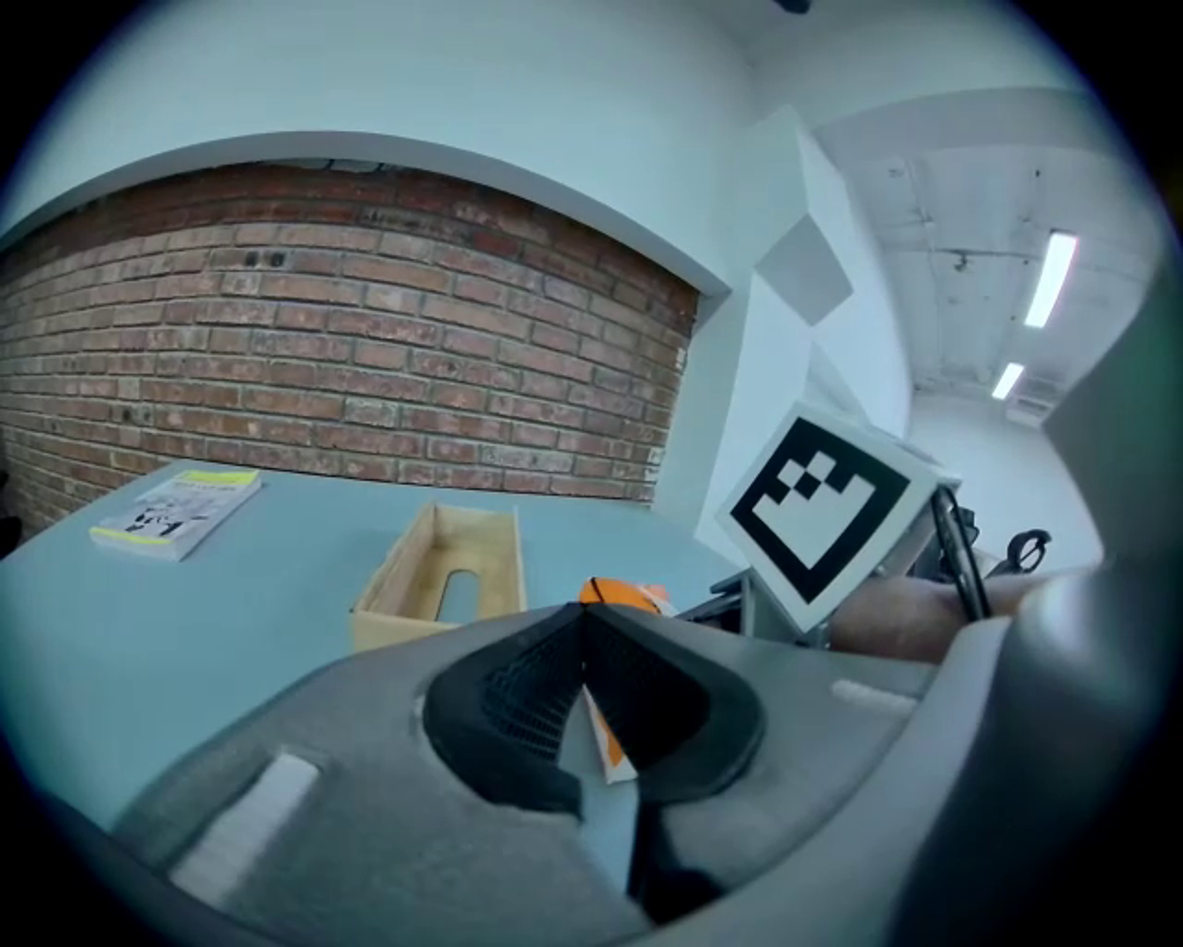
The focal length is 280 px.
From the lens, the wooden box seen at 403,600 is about 22.5cm away.
